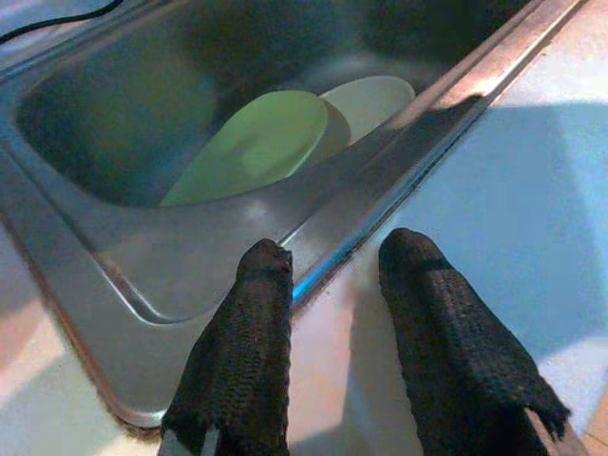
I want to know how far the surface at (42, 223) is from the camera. 17.6cm
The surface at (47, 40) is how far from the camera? 39.0cm
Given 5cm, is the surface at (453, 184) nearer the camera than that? no
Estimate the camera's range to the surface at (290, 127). 38.1cm
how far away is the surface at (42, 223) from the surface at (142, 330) 10.0cm
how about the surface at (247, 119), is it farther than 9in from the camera yes
